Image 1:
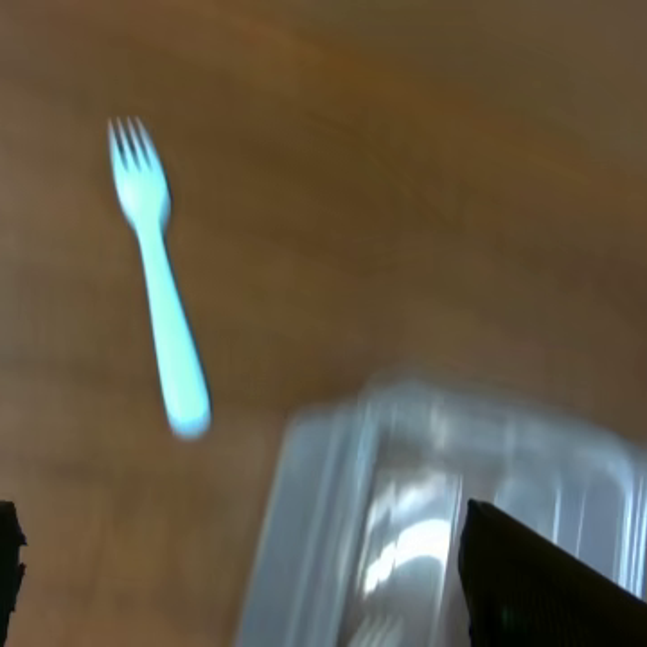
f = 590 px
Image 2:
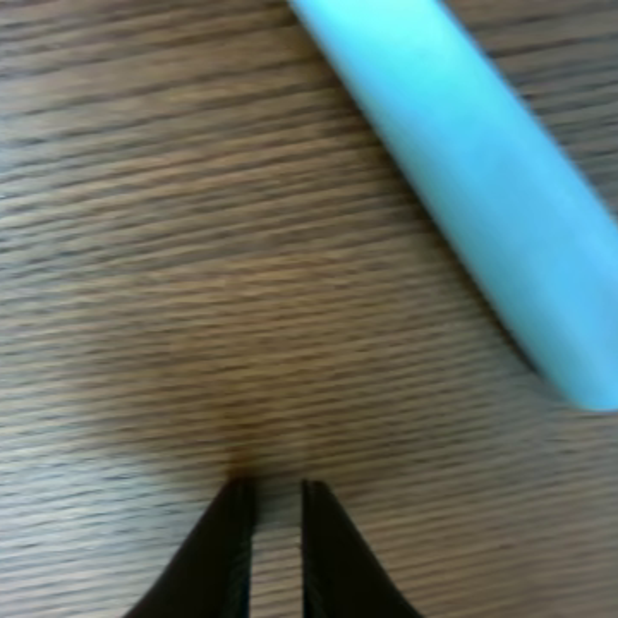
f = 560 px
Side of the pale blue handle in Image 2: right.
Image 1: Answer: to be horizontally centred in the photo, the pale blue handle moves right.
